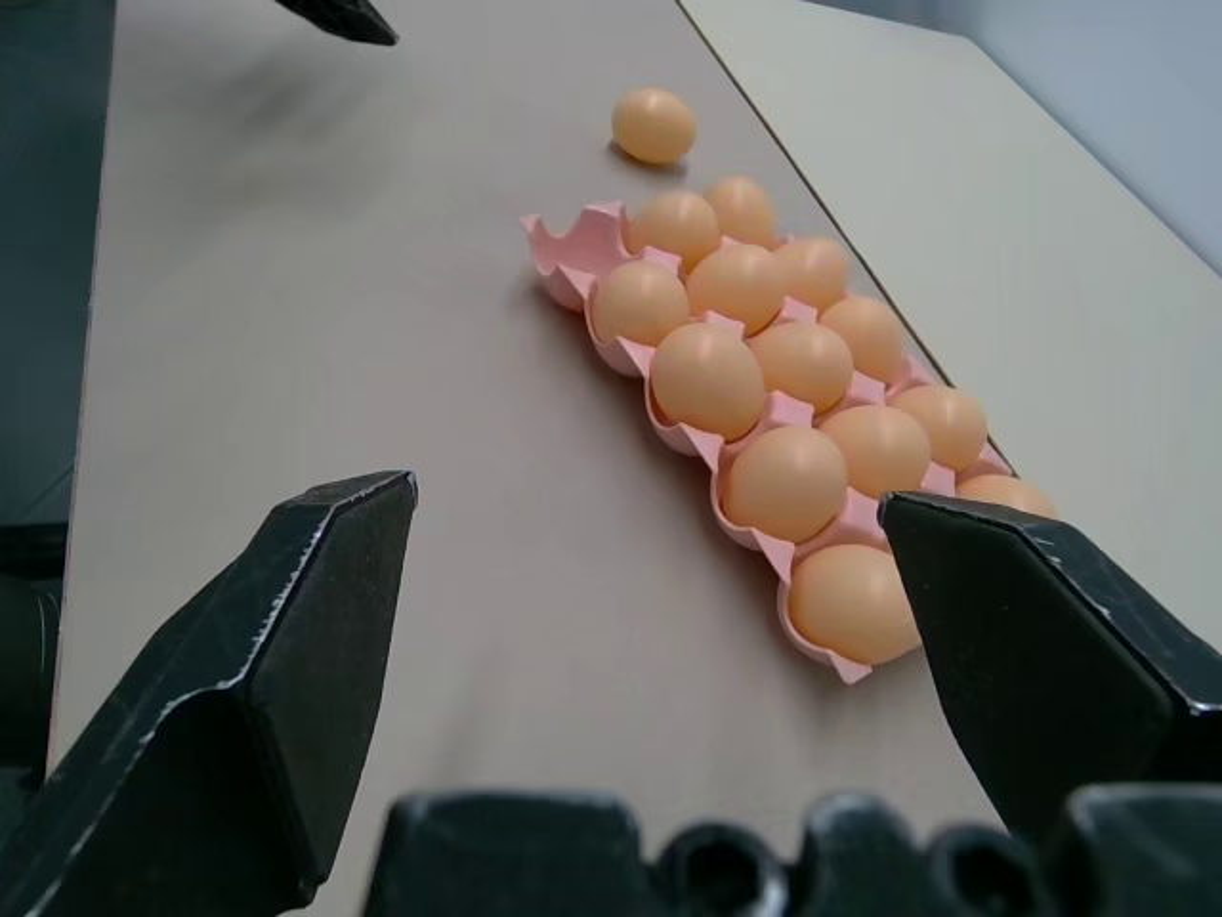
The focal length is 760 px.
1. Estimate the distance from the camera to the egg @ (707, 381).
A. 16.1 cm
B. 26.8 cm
B
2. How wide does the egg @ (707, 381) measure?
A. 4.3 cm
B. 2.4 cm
A
